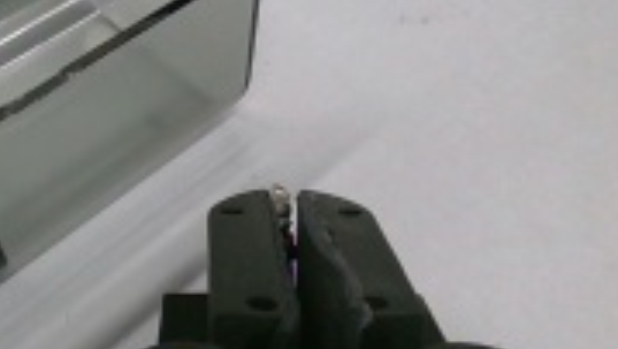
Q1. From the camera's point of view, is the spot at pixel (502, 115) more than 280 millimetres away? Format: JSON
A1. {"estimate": false}

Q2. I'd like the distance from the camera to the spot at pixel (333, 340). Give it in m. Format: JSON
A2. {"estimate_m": 0.09}

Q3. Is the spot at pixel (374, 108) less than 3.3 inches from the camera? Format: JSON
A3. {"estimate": false}

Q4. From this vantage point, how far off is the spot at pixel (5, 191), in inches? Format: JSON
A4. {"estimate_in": 4}

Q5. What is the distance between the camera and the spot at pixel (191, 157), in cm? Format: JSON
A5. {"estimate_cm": 16}

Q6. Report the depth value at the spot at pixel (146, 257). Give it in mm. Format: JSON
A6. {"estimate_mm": 142}

